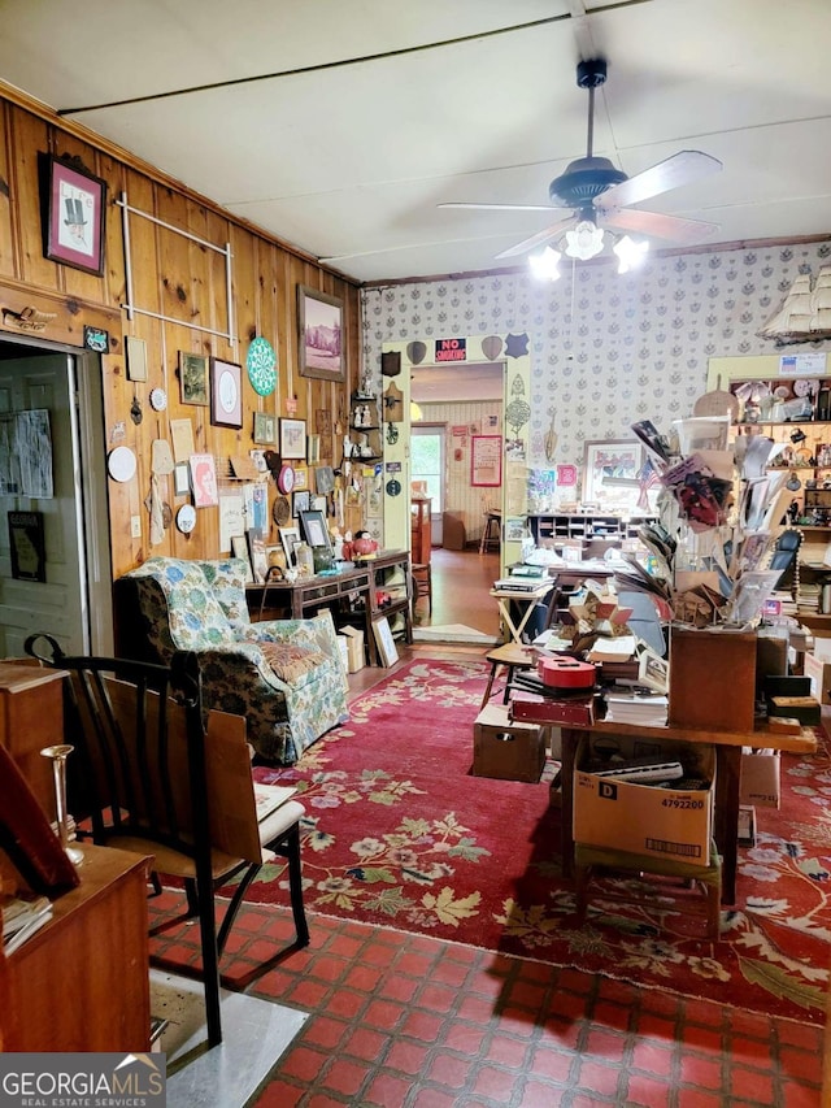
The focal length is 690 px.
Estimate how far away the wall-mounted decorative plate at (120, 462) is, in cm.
360.5
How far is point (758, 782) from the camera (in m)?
2.750
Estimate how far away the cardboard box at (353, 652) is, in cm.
519.1
